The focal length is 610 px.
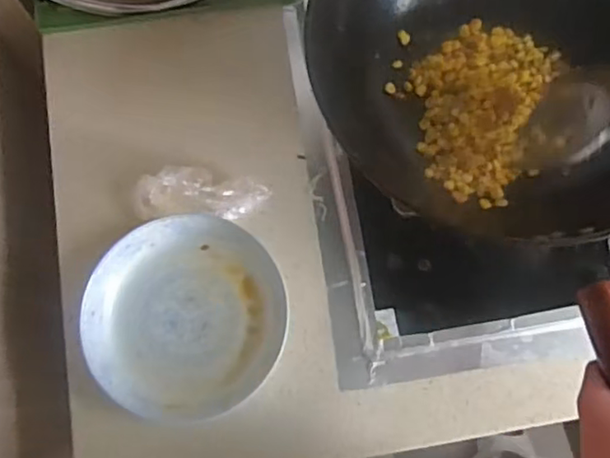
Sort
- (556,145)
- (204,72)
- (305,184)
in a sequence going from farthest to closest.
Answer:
1. (204,72)
2. (305,184)
3. (556,145)

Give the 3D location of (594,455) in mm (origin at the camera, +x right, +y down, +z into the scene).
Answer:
(184, 144, 389)

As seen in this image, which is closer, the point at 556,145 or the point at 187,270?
the point at 556,145

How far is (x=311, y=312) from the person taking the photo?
24.14 inches

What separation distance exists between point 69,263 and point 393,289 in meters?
0.34

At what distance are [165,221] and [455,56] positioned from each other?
13.09 inches

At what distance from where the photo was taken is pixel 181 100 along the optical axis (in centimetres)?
70.4

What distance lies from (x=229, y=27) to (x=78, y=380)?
423 mm

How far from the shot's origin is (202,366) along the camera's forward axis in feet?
1.93

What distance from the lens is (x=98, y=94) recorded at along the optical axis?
27.05 inches

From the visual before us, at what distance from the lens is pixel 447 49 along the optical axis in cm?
60.3

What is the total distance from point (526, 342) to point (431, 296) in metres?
0.10

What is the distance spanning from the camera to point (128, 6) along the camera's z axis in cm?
70.0

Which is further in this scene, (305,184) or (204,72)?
(204,72)

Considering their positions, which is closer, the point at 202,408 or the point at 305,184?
the point at 202,408

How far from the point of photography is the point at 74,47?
68.8 cm

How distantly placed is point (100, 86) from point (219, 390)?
0.37 metres

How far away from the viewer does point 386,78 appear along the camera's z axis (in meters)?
0.59

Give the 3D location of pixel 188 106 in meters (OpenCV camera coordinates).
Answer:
(-0.135, -0.143, 0.705)

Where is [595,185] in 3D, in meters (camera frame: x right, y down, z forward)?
(0.269, -0.040, 0.564)

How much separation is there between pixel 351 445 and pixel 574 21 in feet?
1.50

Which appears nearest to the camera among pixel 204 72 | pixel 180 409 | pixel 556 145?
pixel 556 145

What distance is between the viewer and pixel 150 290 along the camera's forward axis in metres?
0.60
